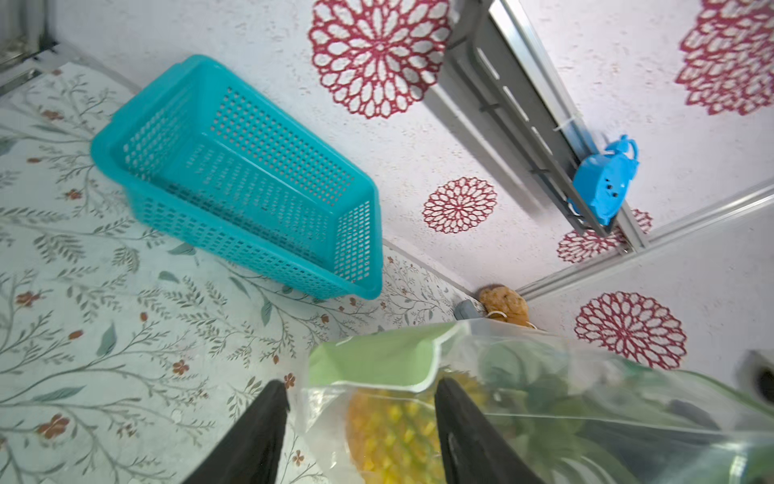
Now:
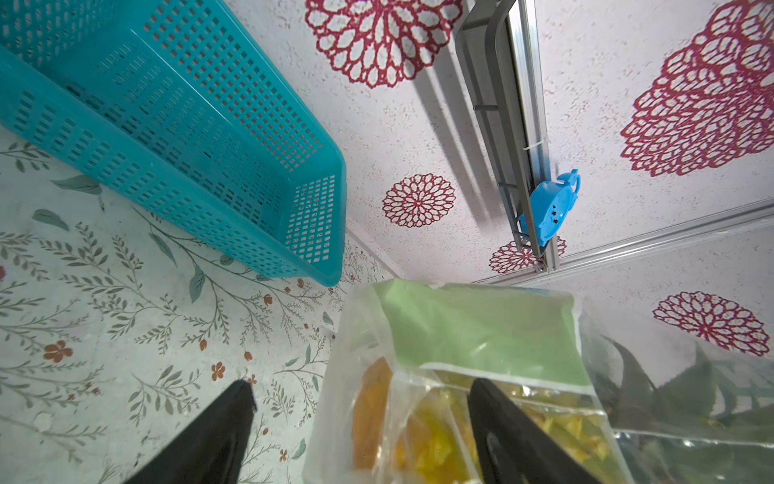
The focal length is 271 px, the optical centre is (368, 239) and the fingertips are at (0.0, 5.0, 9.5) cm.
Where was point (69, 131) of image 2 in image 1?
[172, 216]
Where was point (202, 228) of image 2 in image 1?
[263, 266]
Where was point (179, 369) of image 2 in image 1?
[259, 379]
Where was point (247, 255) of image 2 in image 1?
[301, 282]
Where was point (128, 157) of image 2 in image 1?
[208, 224]
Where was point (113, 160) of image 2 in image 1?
[199, 229]
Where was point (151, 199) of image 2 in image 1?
[226, 251]
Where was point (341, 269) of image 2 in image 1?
[383, 284]
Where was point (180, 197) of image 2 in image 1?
[244, 245]
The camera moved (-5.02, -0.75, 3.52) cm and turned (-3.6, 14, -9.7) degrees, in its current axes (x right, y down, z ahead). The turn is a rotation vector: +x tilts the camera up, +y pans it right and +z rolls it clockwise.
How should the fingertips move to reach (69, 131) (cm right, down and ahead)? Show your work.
In image 1: (172, 216)
Lens distortion: small, but non-square pixels can throw off triangulation
Depth by eye ≈ 19.1 cm
Right of the camera ≈ -21.2 cm
Down from the camera ≈ -7.2 cm
Offset = (right, down, depth) - fingertips = (-21.2, -7.2, 19.1) - (0.0, 5.0, 9.5) = (-21.2, -12.2, 9.6) cm
Between the fingers? no
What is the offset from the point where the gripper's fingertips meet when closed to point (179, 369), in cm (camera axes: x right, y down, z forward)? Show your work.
In image 1: (259, 379)
Lens distortion: small, but non-square pixels can throw off triangulation
Depth by eye ≈ 25.7 cm
Right of the camera ≈ -17.9 cm
Down from the camera ≈ 11.5 cm
Offset = (right, down, depth) - fingertips = (-17.9, 11.5, 25.7) - (0.0, 5.0, 9.5) = (-17.9, 6.5, 16.2) cm
Between the fingers? no
